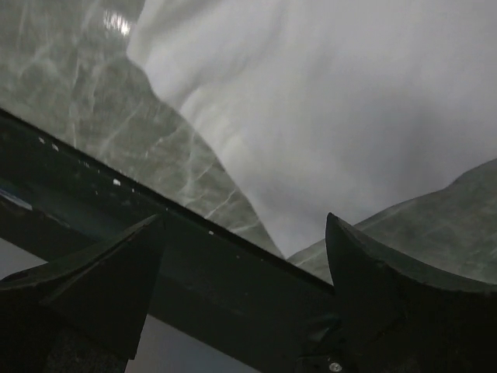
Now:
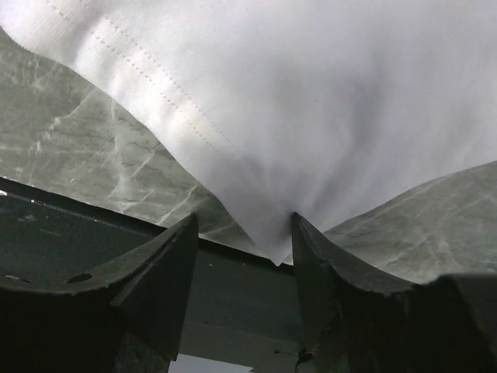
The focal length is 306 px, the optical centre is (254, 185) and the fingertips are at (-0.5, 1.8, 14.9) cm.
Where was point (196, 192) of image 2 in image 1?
[234, 195]
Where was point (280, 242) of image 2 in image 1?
[290, 242]
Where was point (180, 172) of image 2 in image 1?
[226, 180]
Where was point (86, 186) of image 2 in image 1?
[167, 183]
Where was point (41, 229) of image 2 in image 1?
[132, 212]
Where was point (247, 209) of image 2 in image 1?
[268, 212]
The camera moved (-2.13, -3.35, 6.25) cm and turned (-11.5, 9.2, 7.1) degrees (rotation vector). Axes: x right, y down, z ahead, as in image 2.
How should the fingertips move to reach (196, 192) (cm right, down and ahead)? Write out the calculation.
Same point in image 1: (234, 195)
Lens distortion: small
Corrected for the turn = (234, 195) rotated by (11.5, -9.2, -7.1) degrees = (181, 138)
Shift in y = 138 − 192 = -54 px
Pixels from centre = 138 − 185 = -47 px
Depth = (focal length × move down − pixels from centre × move ahead) ÷ shift = (306 × (-3.35) − (-47) × 6.25) ÷ (-54) = (-1025.1 − (-293.75)) ÷ (-54) = -731.35 ÷ (-54) = 13.5 cm
Right of the camera = (x − centre x) × depth ÷ focal length = (196 − 254) × 13.5 ÷ 306 = -2.6 cm
Down from the camera = (y − centre y) × depth ÷ focal length = (192 − 185) × 13.5 ÷ 306 = 0.3 cm
Offset = (right, down, depth) − fingertips = (-2.6, 0.3, 13.5) − (-0.5, 1.8, 14.9) = (-2.1, -1.5, -1.4) cm
Between the fingers? no
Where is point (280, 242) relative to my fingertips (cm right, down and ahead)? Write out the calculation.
Same point in image 1: (290, 242)
Lens distortion: small
Corrected for the turn = (290, 242) rotated by (11.5, -9.2, -7.1) degrees = (243, 178)
Shift in y = 178 − 242 = -64 px
Pixels from centre = 178 − 185 = -7 px
Depth = (focal length × move down − pixels from centre × move ahead) ÷ shift = (306 × (-3.35) − (-7) × 6.25) ÷ (-64) = (-1025.1 − (-43.75)) ÷ (-64) = -981.35 ÷ (-64) = 15.3 cm
Right of the camera = (x − centre x) × depth ÷ focal length = (280 − 254) × 15.3 ÷ 306 = 1.3 cm
Down from the camera = (y − centre y) × depth ÷ focal length = (242 − 185) × 15.3 ÷ 306 = 2.9 cm
Offset = (right, down, depth) − fingertips = (1.3, 2.9, 15.3) − (-0.5, 1.8, 14.9) = (1.8, 1.1, 0.4) cm
Between the fingers? maybe
